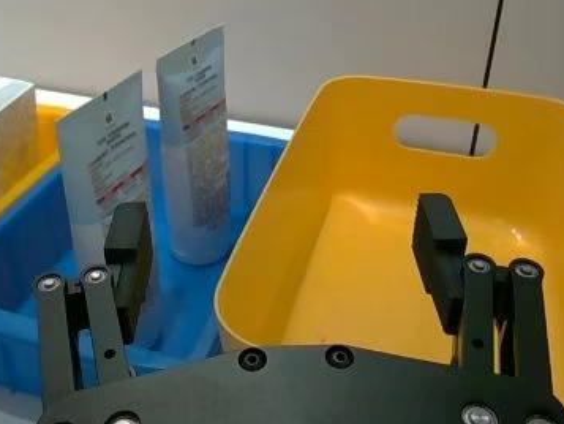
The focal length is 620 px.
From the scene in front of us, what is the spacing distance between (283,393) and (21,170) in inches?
18.50

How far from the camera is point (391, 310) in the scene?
1.494 feet

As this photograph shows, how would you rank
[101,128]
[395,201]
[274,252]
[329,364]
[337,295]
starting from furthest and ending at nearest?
[395,201], [337,295], [274,252], [101,128], [329,364]

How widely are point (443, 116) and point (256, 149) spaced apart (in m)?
0.15

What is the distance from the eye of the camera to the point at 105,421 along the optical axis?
0.381 feet

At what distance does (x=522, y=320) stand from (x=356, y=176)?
15.47 inches

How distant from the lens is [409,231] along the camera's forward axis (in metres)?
0.52

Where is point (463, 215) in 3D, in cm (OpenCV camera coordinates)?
(15.3, 0.2, 53.1)

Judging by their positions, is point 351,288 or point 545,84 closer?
point 351,288

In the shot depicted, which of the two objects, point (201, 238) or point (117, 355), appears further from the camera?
point (201, 238)

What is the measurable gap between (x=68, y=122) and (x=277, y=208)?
0.14 meters

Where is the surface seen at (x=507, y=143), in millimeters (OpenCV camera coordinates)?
(177, -54, 488)

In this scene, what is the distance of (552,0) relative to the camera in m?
0.54

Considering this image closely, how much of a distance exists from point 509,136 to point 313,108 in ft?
0.53

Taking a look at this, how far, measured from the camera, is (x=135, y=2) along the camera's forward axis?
64.8 centimetres

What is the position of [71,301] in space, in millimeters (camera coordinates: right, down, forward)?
(-52, 22, 154)

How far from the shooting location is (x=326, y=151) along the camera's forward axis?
0.50 m

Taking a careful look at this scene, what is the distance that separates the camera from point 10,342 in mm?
339

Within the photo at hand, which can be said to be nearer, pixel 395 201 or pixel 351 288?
pixel 351 288

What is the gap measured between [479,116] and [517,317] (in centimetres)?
35.9

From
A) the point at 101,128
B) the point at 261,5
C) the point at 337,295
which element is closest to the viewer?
the point at 101,128

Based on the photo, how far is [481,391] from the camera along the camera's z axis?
0.12 metres

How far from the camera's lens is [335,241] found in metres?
0.51
